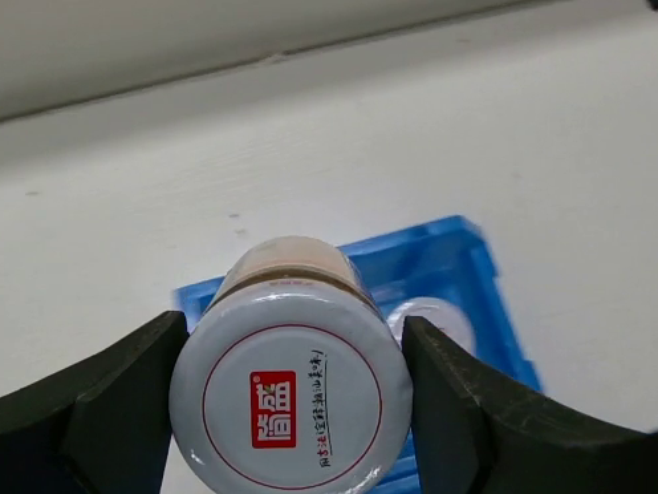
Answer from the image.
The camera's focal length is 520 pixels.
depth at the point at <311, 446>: 12.9 centimeters.
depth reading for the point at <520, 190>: 49.9 centimeters.
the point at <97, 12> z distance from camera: 44.3 centimeters.
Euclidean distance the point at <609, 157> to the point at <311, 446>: 49.3 centimeters.
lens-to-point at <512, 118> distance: 52.4 centimeters.
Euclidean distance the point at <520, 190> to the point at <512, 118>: 7.7 centimeters.
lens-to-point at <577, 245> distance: 48.3 centimeters.
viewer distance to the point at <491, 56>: 54.7 centimeters.
